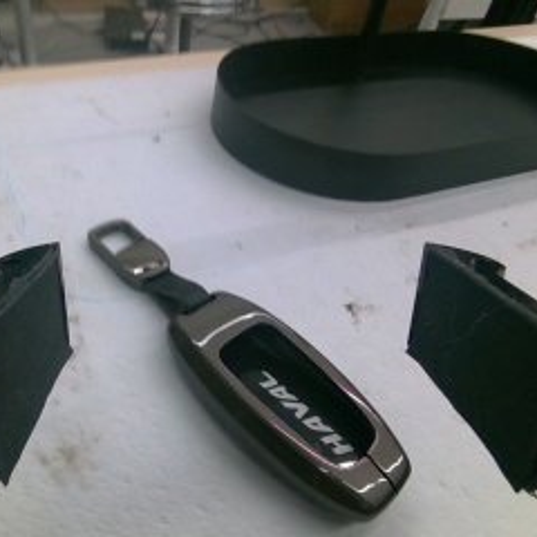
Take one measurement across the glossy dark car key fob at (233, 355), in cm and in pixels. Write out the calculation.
Real span: about 15.6 cm
Endpoints: (90, 231), (395, 495)
Apparent span = sqrt((395 - 90)^2 + (495 - 231)^2) = 403 px
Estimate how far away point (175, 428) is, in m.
0.16
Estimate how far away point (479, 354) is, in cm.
8.5
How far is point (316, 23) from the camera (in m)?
2.58
